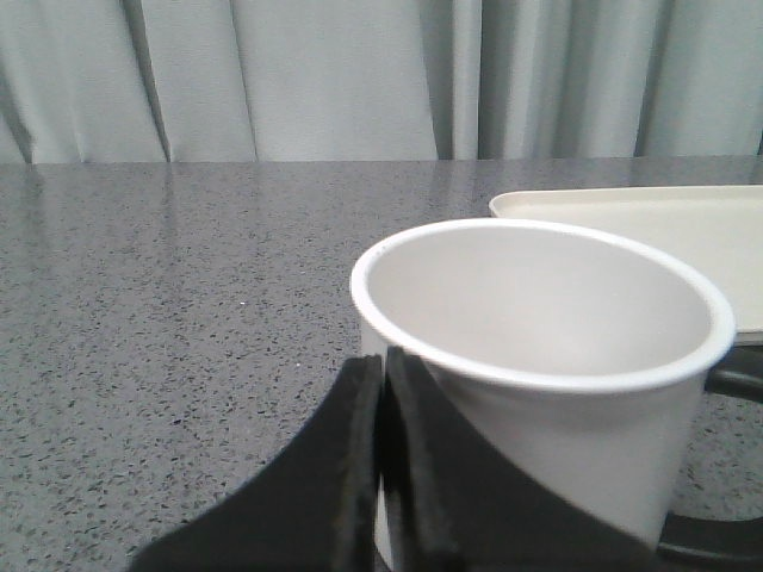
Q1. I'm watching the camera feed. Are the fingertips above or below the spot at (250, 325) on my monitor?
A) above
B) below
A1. B

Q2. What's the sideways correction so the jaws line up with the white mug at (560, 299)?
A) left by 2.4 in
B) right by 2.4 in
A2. B

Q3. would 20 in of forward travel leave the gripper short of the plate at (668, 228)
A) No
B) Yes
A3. A

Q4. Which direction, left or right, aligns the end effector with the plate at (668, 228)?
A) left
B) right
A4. B

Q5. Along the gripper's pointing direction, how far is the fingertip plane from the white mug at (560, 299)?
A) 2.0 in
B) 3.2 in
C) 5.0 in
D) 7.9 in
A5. B

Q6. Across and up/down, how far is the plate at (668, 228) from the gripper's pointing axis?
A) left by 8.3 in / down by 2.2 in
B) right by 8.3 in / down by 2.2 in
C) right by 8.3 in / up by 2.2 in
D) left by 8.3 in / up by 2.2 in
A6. B

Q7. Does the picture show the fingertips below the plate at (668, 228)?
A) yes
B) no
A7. A

